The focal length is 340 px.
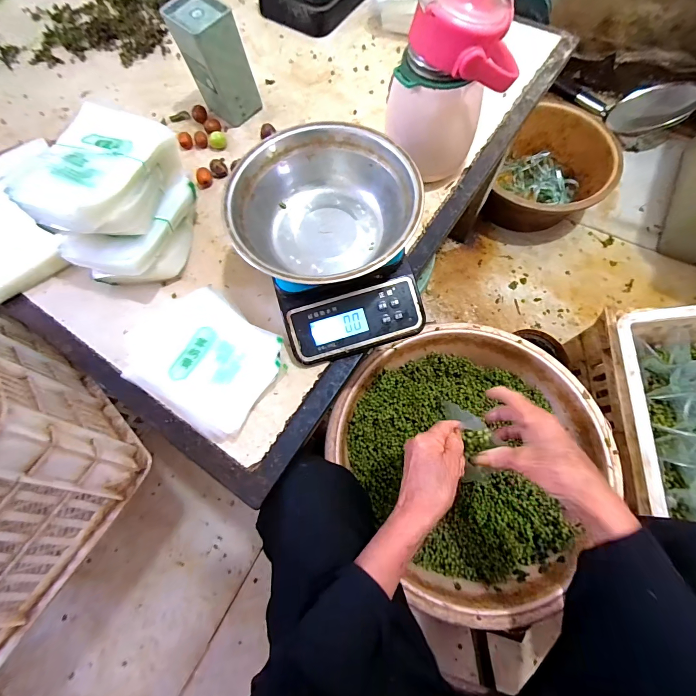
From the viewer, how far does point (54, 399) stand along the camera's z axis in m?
0.375

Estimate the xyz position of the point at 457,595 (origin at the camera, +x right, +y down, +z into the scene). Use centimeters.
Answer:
(13.6, 30.8, 42.1)

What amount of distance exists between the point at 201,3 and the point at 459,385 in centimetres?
61.9

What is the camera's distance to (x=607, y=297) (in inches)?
34.45

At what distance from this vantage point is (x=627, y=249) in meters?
0.882

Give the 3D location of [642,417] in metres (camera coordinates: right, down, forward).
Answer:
(0.410, 0.096, 0.470)

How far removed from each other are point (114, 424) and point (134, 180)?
11.00 inches

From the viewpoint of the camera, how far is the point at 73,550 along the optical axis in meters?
0.330

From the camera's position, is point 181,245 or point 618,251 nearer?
point 181,245

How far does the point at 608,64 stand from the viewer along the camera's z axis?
1.012 m

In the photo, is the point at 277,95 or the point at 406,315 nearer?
the point at 406,315

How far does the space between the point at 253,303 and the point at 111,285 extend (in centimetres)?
18.5

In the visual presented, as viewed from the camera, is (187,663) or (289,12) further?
(187,663)

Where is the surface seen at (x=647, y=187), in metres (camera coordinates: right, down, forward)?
(0.848, -0.453, 0.957)

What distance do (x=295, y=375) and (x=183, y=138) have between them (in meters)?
0.390

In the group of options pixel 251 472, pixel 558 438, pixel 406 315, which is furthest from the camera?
pixel 406 315

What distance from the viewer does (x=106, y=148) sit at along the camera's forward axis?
0.348m

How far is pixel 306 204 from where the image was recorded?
0.396 metres

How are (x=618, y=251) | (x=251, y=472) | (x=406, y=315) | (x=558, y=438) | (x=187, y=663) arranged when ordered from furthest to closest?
(x=618, y=251)
(x=187, y=663)
(x=406, y=315)
(x=251, y=472)
(x=558, y=438)

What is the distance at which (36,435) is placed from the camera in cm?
27.8

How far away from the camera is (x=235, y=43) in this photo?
0.442m

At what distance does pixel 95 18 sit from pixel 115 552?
39.49 inches

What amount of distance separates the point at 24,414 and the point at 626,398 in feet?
2.354
